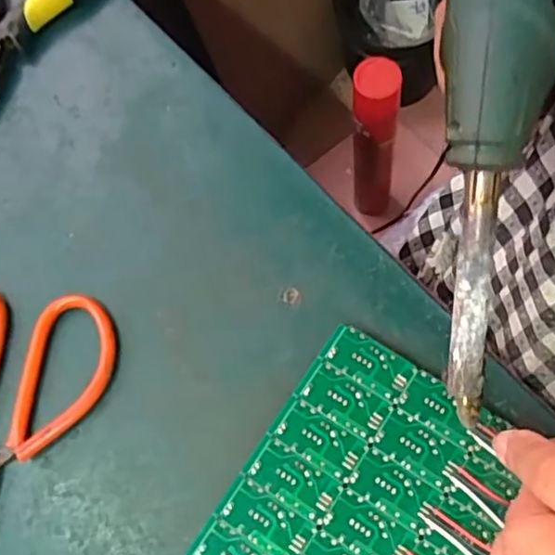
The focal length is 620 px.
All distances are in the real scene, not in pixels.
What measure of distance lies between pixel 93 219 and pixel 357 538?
0.197m

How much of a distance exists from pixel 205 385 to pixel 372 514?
0.305ft

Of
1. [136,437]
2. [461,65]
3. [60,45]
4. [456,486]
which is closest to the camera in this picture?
[461,65]

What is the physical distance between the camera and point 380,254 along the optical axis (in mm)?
294

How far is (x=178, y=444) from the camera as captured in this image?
0.905ft

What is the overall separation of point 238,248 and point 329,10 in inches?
32.90

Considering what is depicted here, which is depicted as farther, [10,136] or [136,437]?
[10,136]

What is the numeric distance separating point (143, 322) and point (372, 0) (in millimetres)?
808

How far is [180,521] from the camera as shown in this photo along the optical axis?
26.5 centimetres

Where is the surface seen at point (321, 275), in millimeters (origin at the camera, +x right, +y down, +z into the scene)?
(21, -1, 295)

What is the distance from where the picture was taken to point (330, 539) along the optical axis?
242mm

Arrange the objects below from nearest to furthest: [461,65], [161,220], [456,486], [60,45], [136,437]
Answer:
[461,65]
[456,486]
[136,437]
[161,220]
[60,45]

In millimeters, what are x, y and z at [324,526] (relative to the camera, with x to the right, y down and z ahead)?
(19, 100, 243)

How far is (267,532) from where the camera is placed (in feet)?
0.805

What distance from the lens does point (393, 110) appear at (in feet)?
2.632

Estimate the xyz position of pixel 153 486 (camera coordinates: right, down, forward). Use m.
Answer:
(-0.054, 0.092, 0.271)

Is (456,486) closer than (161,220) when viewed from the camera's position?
Yes

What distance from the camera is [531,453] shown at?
0.206m

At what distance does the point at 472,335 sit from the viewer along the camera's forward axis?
0.224 metres

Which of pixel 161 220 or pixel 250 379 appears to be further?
pixel 161 220

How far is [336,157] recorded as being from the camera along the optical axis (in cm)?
108.6

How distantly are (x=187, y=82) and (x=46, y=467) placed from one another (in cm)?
20.4
